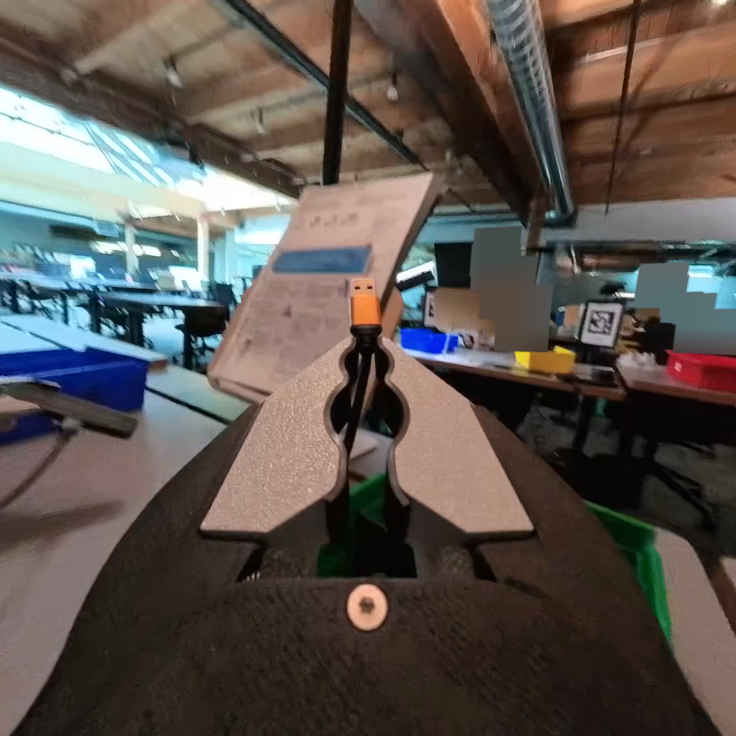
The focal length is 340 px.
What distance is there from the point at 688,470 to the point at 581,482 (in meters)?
1.322

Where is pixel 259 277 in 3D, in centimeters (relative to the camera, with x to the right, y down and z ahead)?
(-20.8, -17.2, 64.7)

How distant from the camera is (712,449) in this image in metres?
2.820

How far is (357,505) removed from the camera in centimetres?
29.4

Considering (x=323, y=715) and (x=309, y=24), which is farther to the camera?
(x=309, y=24)

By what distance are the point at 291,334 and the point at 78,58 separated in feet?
18.052

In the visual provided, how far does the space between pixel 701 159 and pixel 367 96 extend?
470.8 cm

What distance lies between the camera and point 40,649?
0.239 m

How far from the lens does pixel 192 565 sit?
0.058 meters

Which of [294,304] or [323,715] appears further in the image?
[294,304]

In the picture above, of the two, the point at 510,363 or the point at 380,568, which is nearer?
the point at 380,568

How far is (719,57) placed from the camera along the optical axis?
287.6 cm

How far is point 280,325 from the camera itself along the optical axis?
568mm

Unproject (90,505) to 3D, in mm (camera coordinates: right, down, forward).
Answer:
(-324, 160, 394)

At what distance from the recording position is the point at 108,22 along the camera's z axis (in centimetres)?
329.8

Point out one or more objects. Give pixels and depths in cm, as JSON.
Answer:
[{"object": "blue bin", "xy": [71, 377], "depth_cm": 55.8}, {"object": "hub", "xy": [71, 404], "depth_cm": 36.5}]

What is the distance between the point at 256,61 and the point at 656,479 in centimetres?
542.3

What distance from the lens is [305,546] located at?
0.071 m
